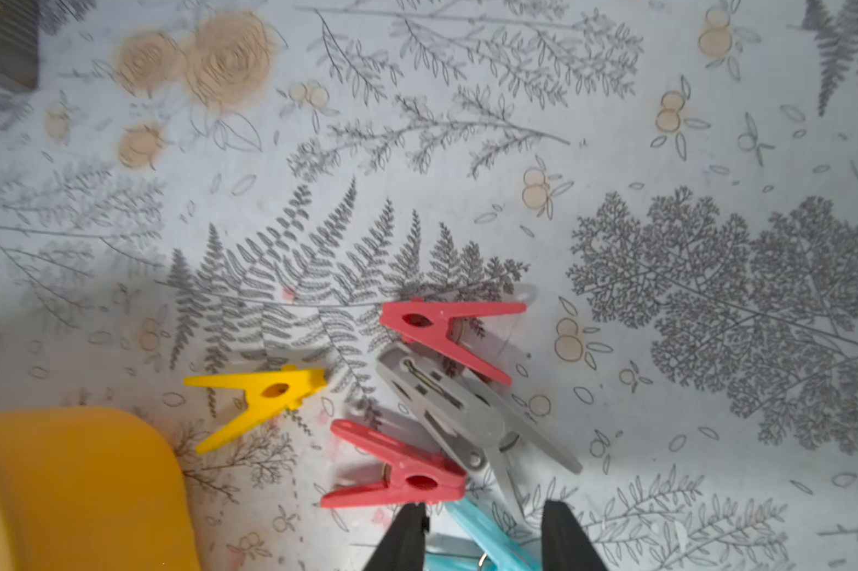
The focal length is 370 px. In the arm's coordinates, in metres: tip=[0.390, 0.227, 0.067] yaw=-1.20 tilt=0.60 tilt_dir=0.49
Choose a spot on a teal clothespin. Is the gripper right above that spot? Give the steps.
Teal clothespin: at (497, 565)
Spot straight below the gripper: (493, 474)
Offset right in the image ≈ 0.002 m
Offset up in the image ≈ -0.029 m
Image right, in the arm's axes = (cos(yaw), sin(yaw)) = (cos(-1.20), sin(-1.20)) = (0.362, -0.932)
Image up, in the arm's axes = (-sin(yaw), cos(yaw)) = (0.932, 0.362)
Move = offset right × image right + offset up × image up = 0.002 × (0.362, -0.932) + (-0.029) × (0.932, 0.362) = (-0.026, -0.012) m
Goal = tip + move = (0.390, 0.227) + (-0.026, -0.012) = (0.364, 0.215) m
Length of the move = √((-0.026)² + (-0.012)²) = 0.029 m
Lined up (within 0.02 m)? 0.029 ≥ 0.02, so no
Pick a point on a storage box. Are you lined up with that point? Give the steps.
Storage box: at (75, 496)
Spot straight below the gripper: (493, 474)
Offset right in the image ≈ -0.125 m
Offset up in the image ≈ -0.001 m
Image right, in the arm's axes = (cos(yaw), sin(yaw)) = (cos(-1.20), sin(-1.20)) = (0.362, -0.932)
Image up, in the arm's axes = (-sin(yaw), cos(yaw)) = (0.932, 0.362)
Move = offset right × image right + offset up × image up = -0.125 × (0.362, -0.932) + (-0.001) × (0.932, 0.362) = (-0.046, 0.116) m
Goal = tip + move = (0.390, 0.227) + (-0.046, 0.116) = (0.344, 0.343) m
Length of the move = √((-0.046)² + 0.116²) = 0.125 m
Lined up (within 0.02 m)? 0.125 ≥ 0.02, so no
